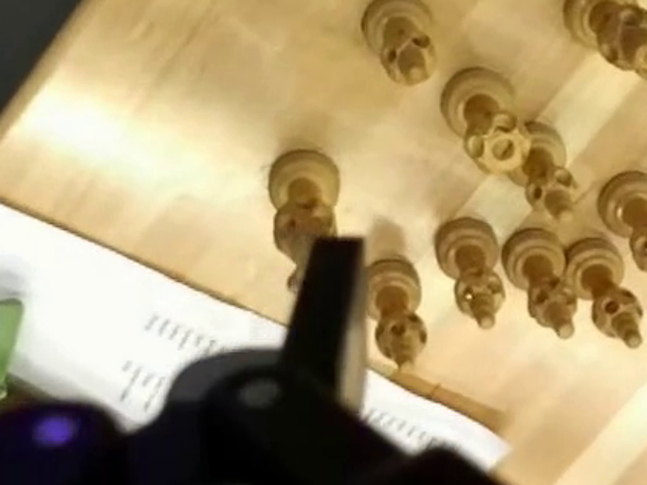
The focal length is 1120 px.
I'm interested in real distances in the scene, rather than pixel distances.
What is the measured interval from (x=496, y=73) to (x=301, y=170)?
9.0 cm

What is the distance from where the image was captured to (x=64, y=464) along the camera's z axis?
0.348ft

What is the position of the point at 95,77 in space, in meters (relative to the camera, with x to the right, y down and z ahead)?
(-0.090, -0.067, 0.460)

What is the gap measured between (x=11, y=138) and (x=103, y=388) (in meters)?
0.121

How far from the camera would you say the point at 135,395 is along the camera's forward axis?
521 mm

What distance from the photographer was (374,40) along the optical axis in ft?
1.454

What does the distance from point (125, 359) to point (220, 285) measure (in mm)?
54

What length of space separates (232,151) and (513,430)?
0.632 ft

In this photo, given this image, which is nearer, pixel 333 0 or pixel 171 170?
pixel 333 0

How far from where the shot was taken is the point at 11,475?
105 millimetres

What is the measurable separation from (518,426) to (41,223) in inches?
9.28

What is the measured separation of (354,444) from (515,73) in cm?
37.3

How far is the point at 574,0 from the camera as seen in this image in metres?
0.441

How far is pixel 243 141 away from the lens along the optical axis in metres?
0.472

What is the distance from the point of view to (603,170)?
479 mm

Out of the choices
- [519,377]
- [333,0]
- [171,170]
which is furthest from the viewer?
[519,377]

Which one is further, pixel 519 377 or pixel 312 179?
pixel 519 377

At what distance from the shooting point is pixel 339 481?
0.098m

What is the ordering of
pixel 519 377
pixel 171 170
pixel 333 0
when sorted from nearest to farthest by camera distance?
pixel 333 0, pixel 171 170, pixel 519 377

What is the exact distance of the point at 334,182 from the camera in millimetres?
471

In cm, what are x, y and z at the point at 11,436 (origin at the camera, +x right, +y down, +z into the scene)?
(-2.8, 1.8, 10.9)

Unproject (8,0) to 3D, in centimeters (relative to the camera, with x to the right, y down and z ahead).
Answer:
(-39.8, -31.2, 147.7)
